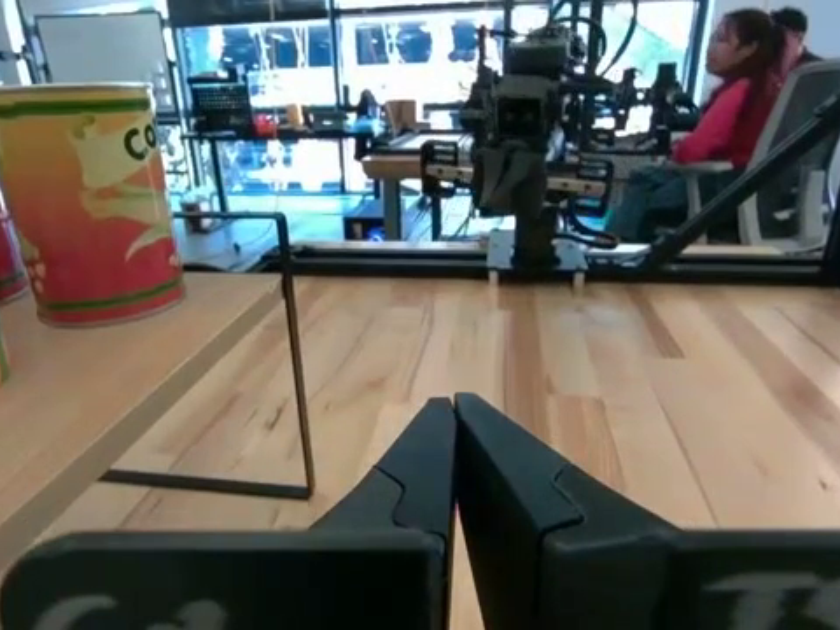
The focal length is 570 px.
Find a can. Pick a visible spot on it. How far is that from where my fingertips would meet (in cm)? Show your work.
Where the fingertips would meet: at (450, 419), depth ≈ 11.0 cm
Can: at (70, 132), depth ≈ 22.0 cm
Ahead = object depth - fingertip depth = 22.0 - 11.0 = 11.0 cm
Right of the fingertips ≈ -13.8 cm
Down from the fingertips ≈ -9.3 cm
Straight-line distance = sqrt(ahead^2 + right^2 + down^2) = sqrt(11.0^2 + (-13.8)^2 + (-9.3)^2) = 19.9 cm
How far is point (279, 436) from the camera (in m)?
0.42
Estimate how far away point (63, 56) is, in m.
3.88
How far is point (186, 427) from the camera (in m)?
0.44
